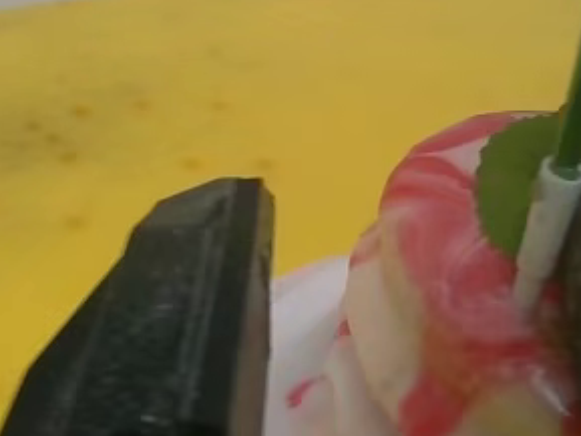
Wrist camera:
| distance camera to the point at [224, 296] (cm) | 6.9 |
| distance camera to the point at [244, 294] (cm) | 7.0 |
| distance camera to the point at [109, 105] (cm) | 28.7 |
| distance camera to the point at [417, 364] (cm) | 10.2 |
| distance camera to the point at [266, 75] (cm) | 31.7 |
